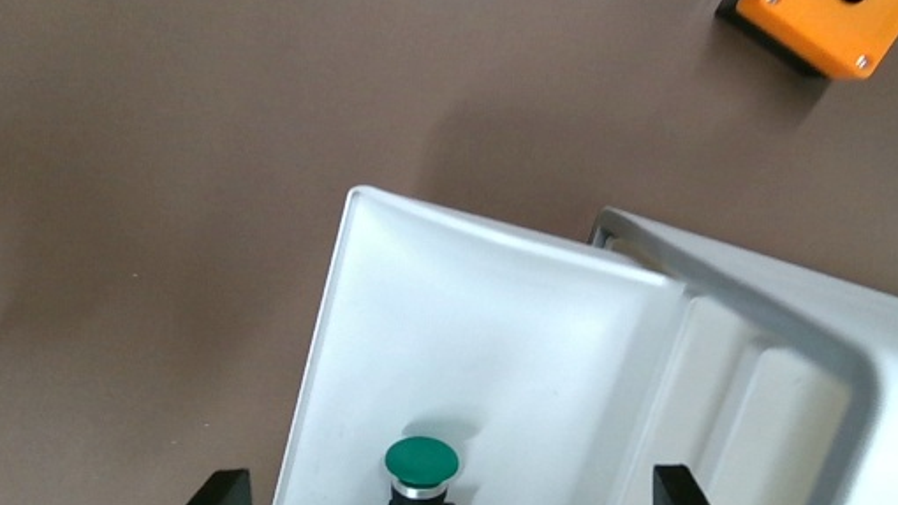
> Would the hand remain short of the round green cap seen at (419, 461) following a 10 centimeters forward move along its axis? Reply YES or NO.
YES
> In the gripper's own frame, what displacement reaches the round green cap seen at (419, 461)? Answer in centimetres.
2.7 centimeters left, 7.9 centimeters down, 17.7 centimeters forward
